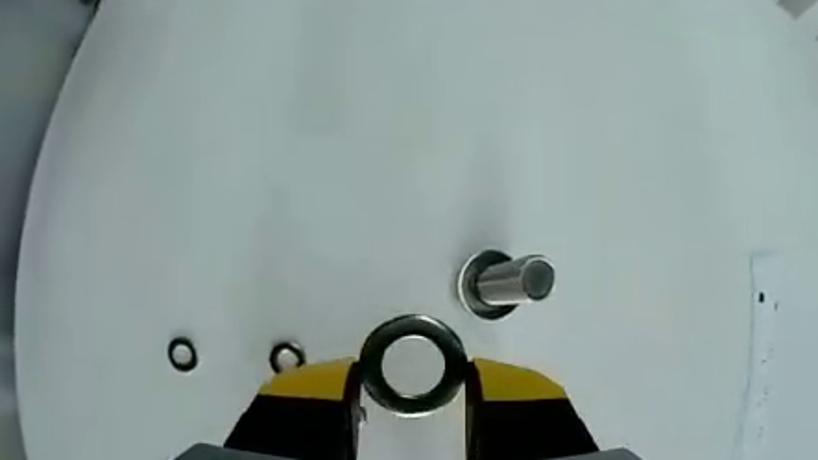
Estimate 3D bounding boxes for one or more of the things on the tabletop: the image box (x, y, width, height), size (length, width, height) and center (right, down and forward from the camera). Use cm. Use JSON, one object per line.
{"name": "metal peg with base", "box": [456, 249, 100, 71], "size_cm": [3.2, 2.6, 6.5], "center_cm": [3.9, 2.4, 17.2]}

